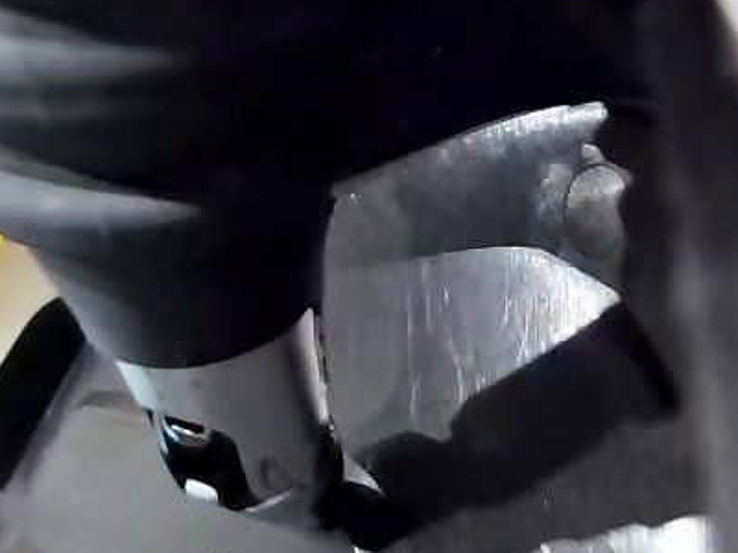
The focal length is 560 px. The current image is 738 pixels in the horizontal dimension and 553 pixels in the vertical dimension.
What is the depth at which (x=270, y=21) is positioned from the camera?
0.160ft

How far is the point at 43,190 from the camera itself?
5.2cm

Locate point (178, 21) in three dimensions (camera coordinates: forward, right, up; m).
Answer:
(0.047, -0.016, 0.021)

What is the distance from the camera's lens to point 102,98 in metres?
0.05

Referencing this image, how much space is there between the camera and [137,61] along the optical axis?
0.04 m

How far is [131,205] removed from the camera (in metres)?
0.05

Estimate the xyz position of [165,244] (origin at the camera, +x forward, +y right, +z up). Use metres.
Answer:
(0.056, -0.019, 0.003)

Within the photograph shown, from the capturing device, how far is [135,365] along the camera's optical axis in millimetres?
70

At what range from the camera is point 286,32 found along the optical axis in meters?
0.05

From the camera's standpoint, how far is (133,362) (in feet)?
0.23

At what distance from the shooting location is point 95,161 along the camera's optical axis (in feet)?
0.17

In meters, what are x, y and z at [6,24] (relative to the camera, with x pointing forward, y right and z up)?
(0.043, -0.026, 0.019)
